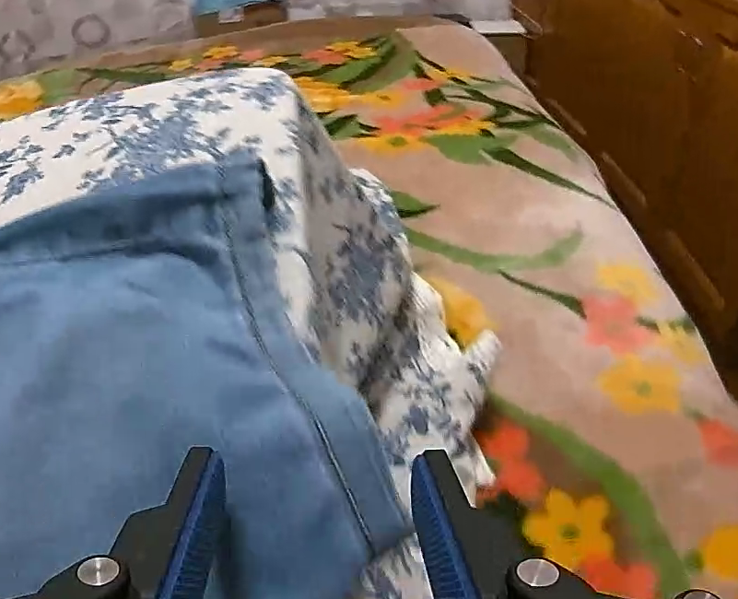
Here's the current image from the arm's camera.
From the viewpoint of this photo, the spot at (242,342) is 17 centimetres away.
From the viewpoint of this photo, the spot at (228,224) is 21 centimetres away.
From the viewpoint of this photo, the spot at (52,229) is 21 centimetres away.
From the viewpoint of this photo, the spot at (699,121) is 104 centimetres away.
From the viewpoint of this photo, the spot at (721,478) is 39 centimetres away.
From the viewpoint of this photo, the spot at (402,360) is 45 centimetres away.
